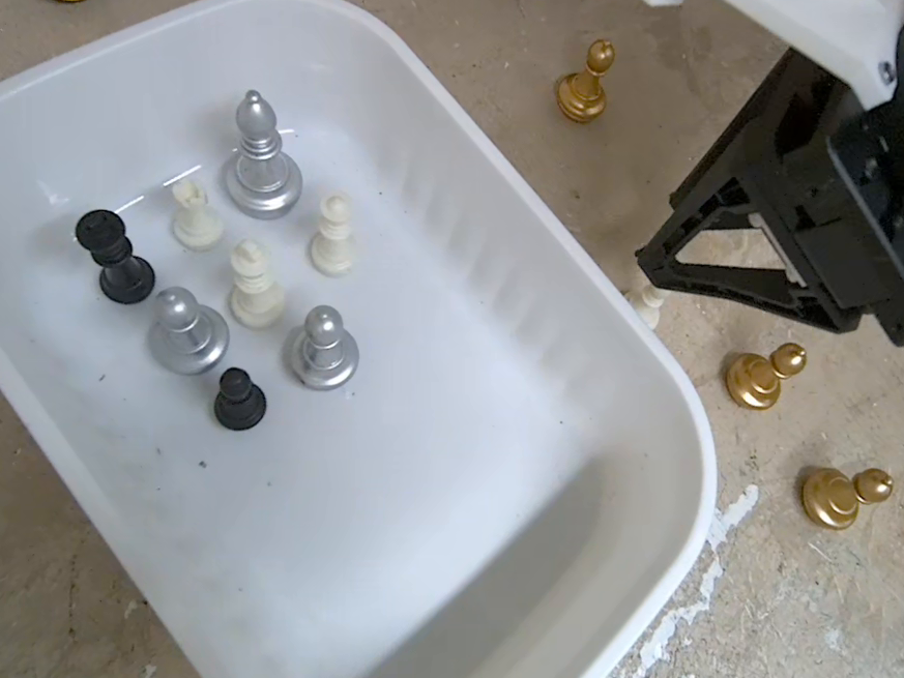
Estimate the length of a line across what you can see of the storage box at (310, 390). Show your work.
Physical size ≈ 16.2 cm
Edges: (106, 542), (551, 213)
Apparent size = √((551 − 106)² + (542 − 213)²) = 553 px
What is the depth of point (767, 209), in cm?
19.7
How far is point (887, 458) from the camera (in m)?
0.334
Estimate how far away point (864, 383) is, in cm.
34.6
